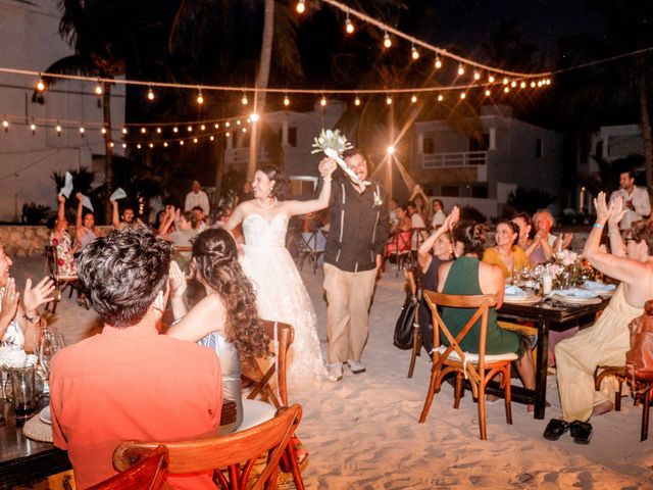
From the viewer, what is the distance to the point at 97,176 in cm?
2331

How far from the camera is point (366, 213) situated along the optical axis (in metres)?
5.45

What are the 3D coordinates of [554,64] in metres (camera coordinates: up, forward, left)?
(9.48, 30.84, -12.00)

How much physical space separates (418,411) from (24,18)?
20.7 metres

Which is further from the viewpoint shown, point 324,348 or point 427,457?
point 324,348

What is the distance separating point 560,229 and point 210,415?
824 inches

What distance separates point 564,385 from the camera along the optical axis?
4.24 m

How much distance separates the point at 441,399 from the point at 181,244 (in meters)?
4.82

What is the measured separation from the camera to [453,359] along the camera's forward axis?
4.32 metres

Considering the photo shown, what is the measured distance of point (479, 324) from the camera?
14.2 ft

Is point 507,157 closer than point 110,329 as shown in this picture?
No

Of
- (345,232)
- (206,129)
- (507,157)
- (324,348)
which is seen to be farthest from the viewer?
(507,157)

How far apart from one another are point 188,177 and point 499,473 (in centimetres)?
2409

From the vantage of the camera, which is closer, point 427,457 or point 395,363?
point 427,457

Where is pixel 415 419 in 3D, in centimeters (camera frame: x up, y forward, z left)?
(-131, 442, -67)

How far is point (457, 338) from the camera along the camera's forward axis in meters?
4.11

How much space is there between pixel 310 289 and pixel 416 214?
4154 mm

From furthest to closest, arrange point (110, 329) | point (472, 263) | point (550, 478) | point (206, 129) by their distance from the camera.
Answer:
point (206, 129) → point (472, 263) → point (550, 478) → point (110, 329)

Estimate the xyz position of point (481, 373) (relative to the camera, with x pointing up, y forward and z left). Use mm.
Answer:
(-889, 4066, -1073)

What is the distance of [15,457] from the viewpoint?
6.07 feet

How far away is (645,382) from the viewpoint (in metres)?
3.92

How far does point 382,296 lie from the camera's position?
9695 mm

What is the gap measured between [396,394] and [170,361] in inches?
138
